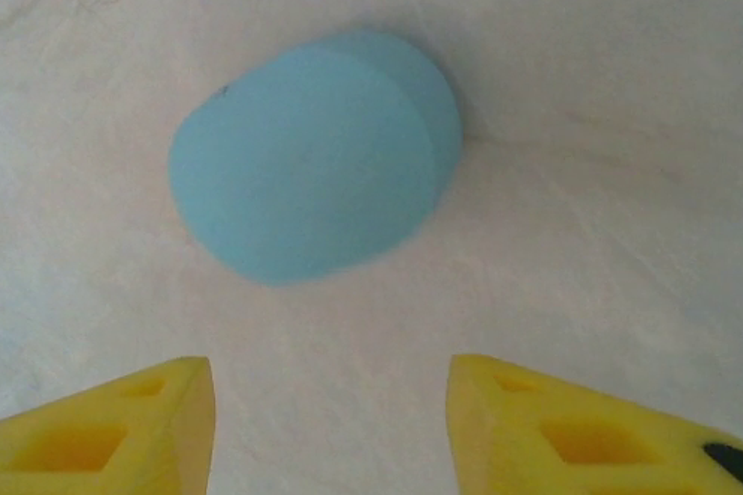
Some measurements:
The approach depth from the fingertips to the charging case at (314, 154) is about 2 centimeters.
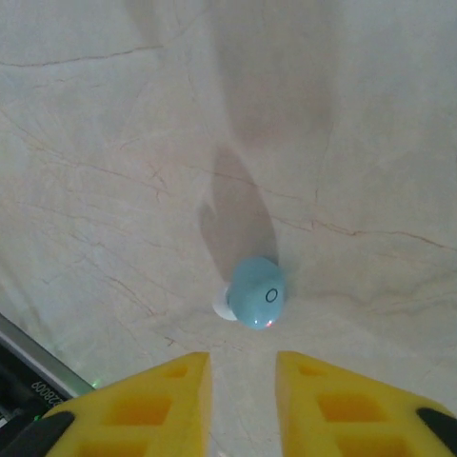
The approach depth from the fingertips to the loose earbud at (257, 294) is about 2 centimeters.
